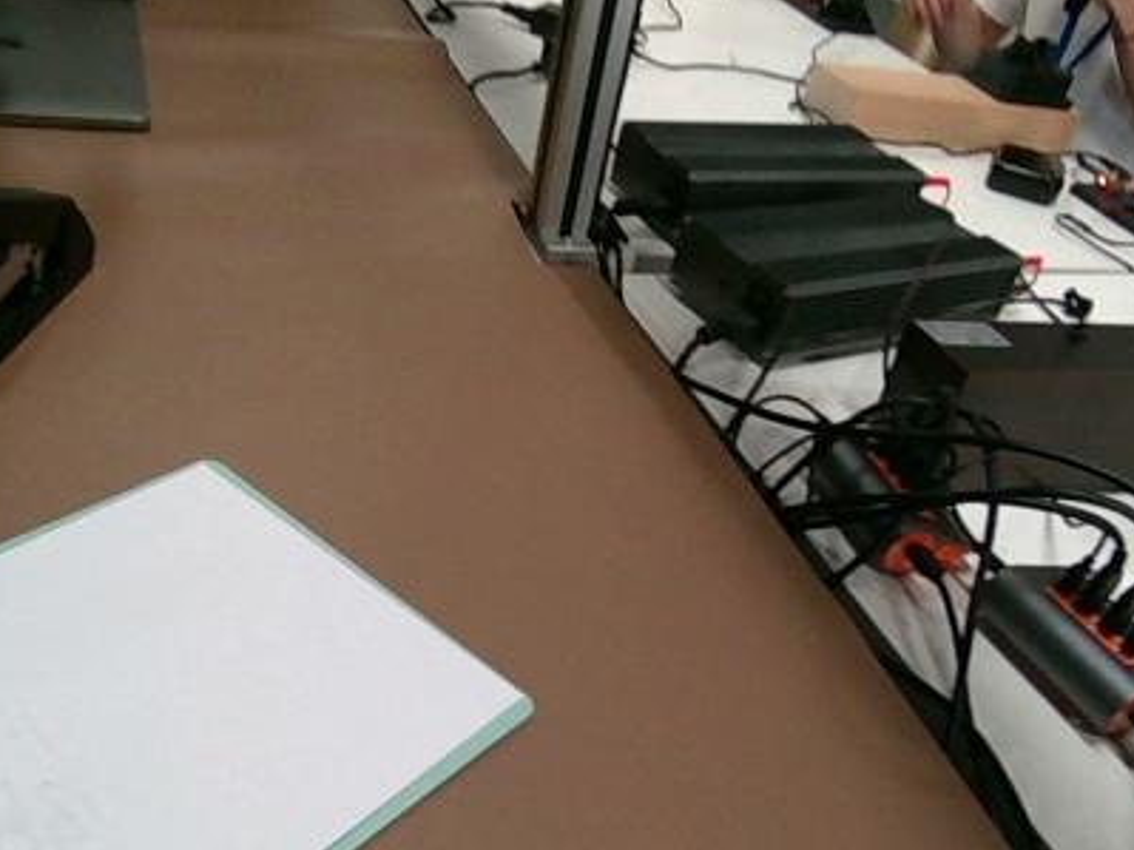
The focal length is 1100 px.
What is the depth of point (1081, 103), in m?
1.381
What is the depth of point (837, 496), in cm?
58.8
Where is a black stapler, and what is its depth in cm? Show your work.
Location: (24, 245)
Edge pixels: (2, 189), (2, 359)
Apparent size = 359 − 189 = 170 px
Actual size ≈ 8.9 cm
Depth = focal length × actual size ÷ apparent size = 1100 × 8.9 ÷ 170 = 57.6 cm
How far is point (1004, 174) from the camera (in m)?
1.115
